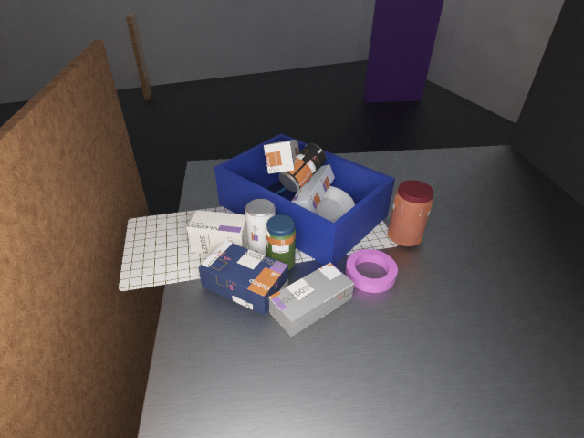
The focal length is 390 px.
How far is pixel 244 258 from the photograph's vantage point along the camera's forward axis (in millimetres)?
819

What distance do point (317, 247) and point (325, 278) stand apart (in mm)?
104

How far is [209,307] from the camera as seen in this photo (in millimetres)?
795

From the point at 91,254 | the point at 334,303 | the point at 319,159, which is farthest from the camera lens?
the point at 319,159

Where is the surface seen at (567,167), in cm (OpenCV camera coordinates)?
(80.5, -15.1, 113.5)

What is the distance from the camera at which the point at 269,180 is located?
3.839 feet

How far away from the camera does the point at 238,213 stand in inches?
40.49

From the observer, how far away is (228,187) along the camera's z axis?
100.2 centimetres

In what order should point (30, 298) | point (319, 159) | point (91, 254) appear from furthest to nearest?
point (319, 159) → point (91, 254) → point (30, 298)

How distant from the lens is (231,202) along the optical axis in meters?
1.026

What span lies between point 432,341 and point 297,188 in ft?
1.502

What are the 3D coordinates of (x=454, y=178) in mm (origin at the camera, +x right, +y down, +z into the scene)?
(502, -125, 1196)

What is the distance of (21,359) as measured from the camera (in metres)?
0.591

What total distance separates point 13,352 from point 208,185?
2.192 ft

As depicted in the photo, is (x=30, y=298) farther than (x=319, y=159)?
No

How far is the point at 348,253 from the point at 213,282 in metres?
0.323

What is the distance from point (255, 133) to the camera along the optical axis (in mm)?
2893

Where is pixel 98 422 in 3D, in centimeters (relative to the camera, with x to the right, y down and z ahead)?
(-42.3, 44.5, 84.6)

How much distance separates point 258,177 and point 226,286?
43.9 cm

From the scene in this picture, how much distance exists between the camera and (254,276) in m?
0.779

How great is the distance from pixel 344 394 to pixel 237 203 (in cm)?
54.1

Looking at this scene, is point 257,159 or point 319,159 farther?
point 257,159

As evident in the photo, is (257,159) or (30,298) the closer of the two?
(30,298)
